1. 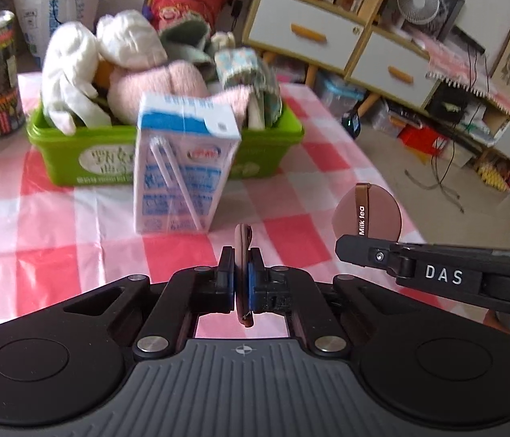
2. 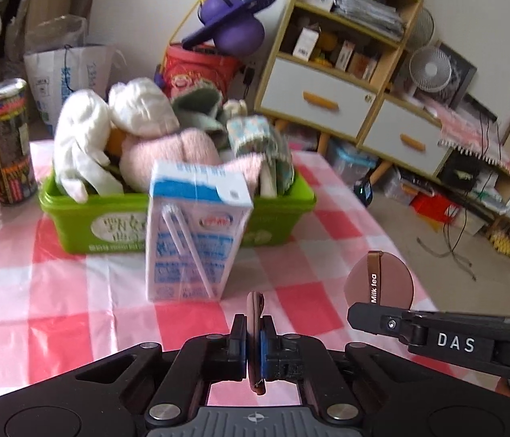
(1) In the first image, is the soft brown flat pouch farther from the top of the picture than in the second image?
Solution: no
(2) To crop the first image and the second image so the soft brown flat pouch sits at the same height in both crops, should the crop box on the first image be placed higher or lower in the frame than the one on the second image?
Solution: higher
